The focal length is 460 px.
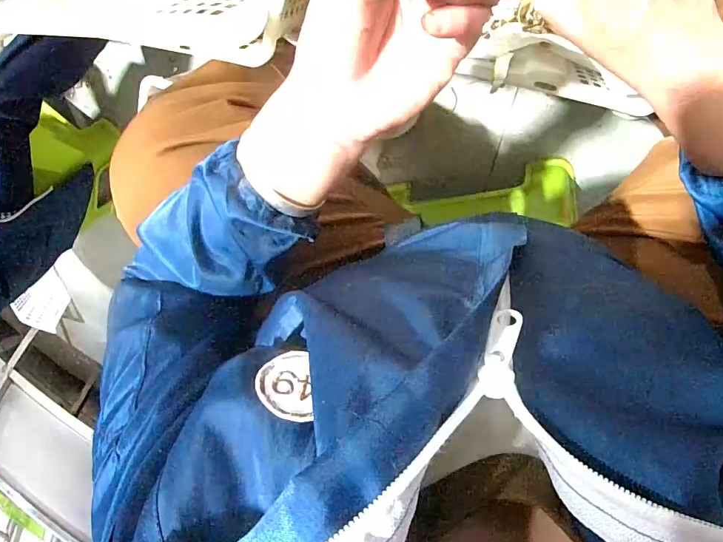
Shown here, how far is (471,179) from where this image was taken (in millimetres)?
814

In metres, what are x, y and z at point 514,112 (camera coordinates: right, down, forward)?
(0.251, -0.271, 0.709)

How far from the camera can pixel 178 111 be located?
14.20 inches

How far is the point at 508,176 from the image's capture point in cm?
78.7

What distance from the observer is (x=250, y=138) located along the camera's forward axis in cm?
26.0

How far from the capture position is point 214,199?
0.260 m

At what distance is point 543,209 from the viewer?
66.0 centimetres

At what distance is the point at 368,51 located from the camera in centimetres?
21.5

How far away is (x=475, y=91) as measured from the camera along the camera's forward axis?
2.336 ft

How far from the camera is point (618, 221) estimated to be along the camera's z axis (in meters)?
0.362
